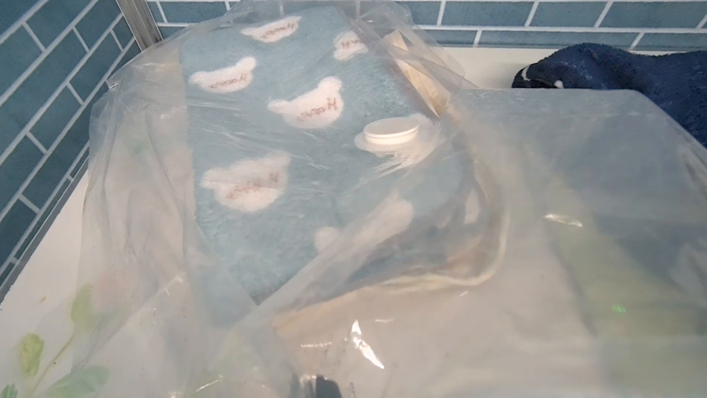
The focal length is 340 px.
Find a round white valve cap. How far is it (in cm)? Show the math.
Location: (391, 131)
Edge pixels: (363, 133), (418, 129)
Span in the image = √((418 − 363)² + (133 − 129)²) = 55 px
Physical span ≈ 4.7 cm
Distance = focal length × physical span ÷ span in the image = 340 × 4.7 ÷ 55 = 29.1 cm
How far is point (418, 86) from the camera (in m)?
0.33
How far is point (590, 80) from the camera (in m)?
0.32
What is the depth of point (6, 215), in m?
0.40
